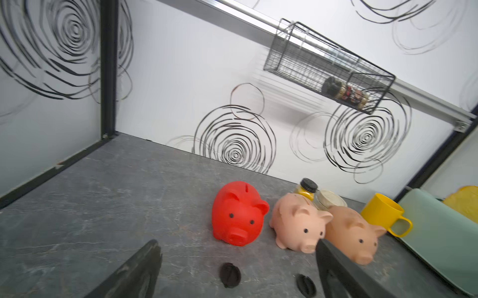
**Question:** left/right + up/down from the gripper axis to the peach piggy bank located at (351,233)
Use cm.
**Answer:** Right: 24.2 centimetres, then down: 21.9 centimetres.

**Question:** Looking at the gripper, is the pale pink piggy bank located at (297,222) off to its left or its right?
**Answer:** Right.

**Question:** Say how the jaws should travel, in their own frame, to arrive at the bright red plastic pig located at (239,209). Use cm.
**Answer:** Right: 0.4 centimetres, then down: 12.7 centimetres, then forward: 15.1 centimetres.

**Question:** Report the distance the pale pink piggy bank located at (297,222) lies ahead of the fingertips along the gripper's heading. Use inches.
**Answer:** Roughly 6.7 inches.

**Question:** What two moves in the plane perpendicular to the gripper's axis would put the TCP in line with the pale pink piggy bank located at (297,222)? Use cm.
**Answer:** Right: 11.8 centimetres, then down: 17.7 centimetres.

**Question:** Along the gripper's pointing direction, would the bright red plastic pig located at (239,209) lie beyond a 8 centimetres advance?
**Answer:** Yes.

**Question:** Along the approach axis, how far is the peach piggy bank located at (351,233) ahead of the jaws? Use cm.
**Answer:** Roughly 18.0 centimetres.

